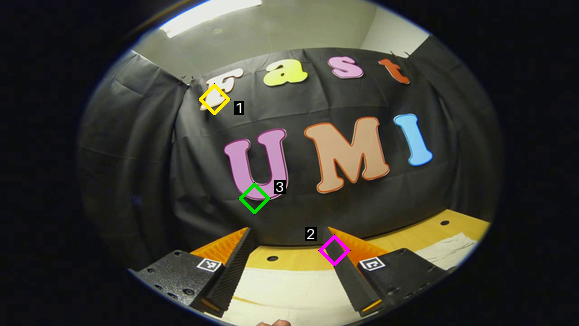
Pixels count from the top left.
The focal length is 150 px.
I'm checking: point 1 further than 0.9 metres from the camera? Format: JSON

{"value": false}

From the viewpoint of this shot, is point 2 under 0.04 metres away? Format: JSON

{"value": false}

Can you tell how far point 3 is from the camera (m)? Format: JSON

{"value_m": 0.576}

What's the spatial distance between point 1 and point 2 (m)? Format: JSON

{"value_m": 0.881}

